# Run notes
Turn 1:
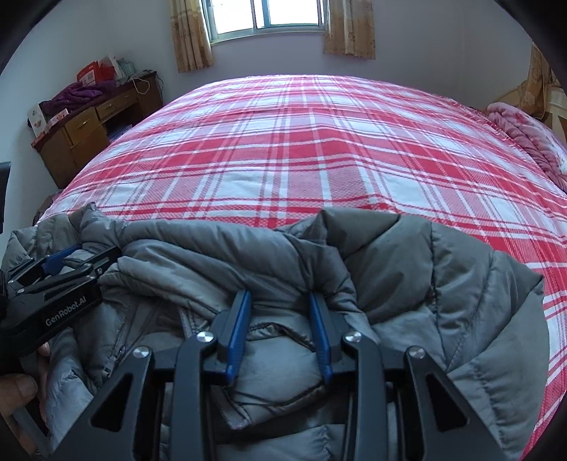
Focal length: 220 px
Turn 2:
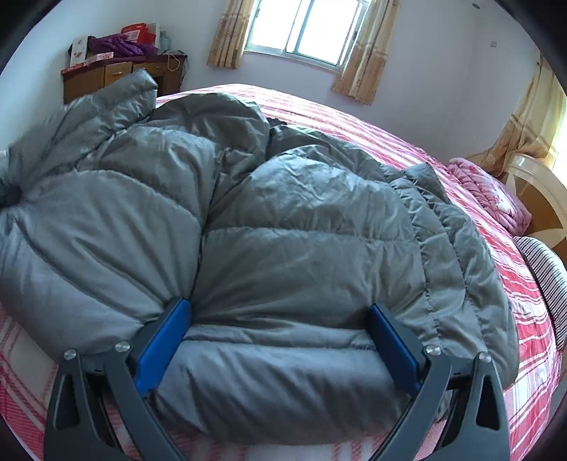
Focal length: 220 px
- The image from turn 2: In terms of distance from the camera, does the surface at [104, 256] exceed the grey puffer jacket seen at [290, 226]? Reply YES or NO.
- NO
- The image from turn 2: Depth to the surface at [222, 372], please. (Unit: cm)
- Roughly 7.8 cm from the viewpoint.
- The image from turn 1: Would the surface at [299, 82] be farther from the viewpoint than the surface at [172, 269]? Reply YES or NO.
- YES
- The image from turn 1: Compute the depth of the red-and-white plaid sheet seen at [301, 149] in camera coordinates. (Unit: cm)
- I'd estimate 23.5 cm.
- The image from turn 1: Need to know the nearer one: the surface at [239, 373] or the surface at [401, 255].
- The surface at [239, 373] is the nearer one.
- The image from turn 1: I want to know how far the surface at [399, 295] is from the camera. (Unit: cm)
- I'd say 10.0 cm.
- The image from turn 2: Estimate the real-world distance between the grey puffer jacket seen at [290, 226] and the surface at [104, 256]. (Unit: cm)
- My estimate is 10.1 cm.
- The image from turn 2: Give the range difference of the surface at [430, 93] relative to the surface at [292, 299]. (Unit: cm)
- 122.4 cm more distance.
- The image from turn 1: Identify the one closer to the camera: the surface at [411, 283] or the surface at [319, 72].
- The surface at [411, 283] is the nearer one.
